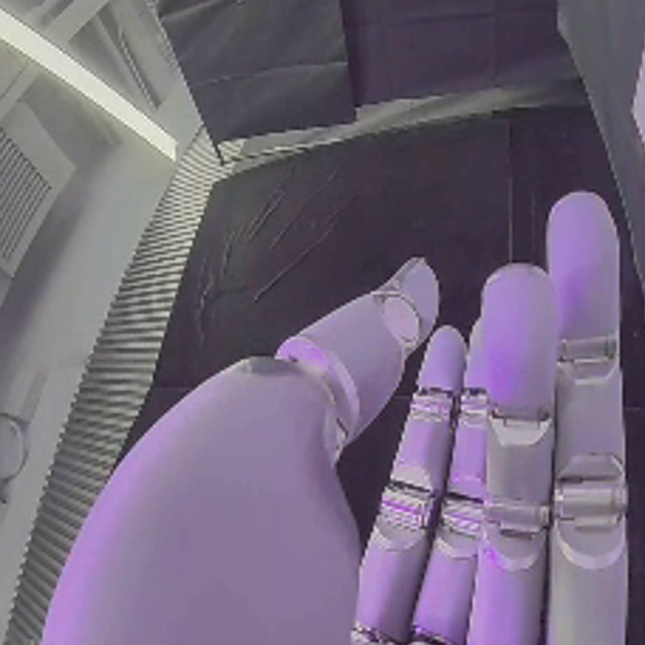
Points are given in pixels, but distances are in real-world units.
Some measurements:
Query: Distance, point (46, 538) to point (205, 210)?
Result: 1.17 metres
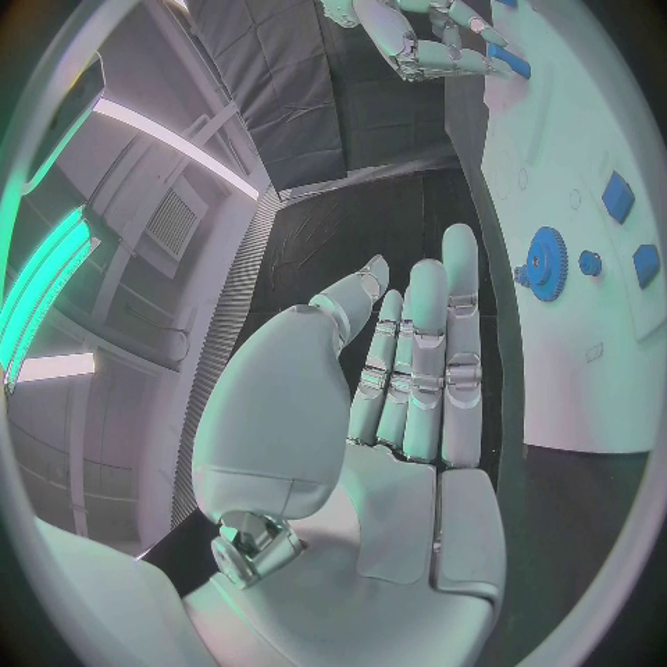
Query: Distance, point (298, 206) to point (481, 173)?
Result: 1.19 metres
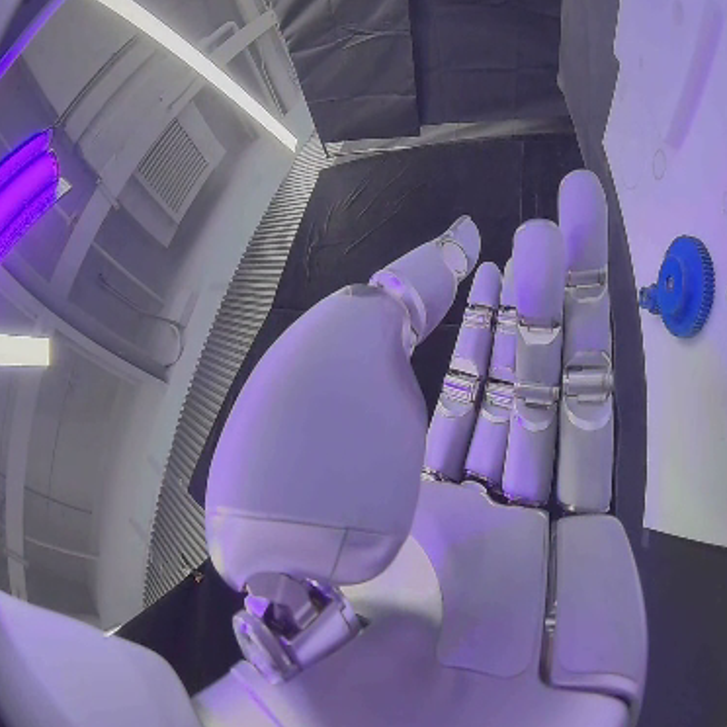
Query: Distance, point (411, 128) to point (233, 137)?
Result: 1.52 metres
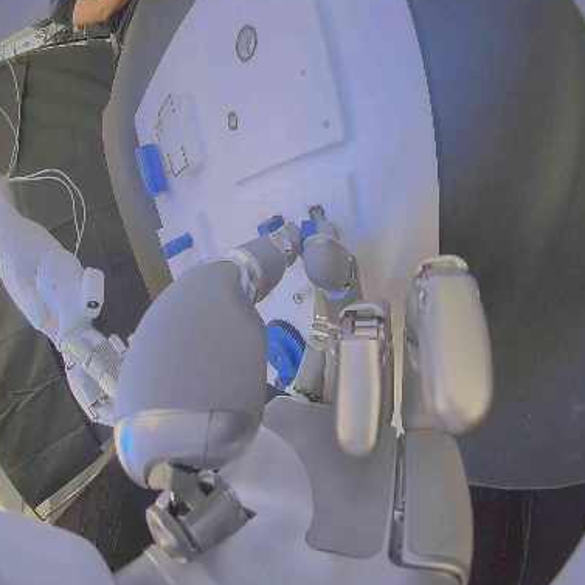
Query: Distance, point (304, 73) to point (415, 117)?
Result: 0.07 metres
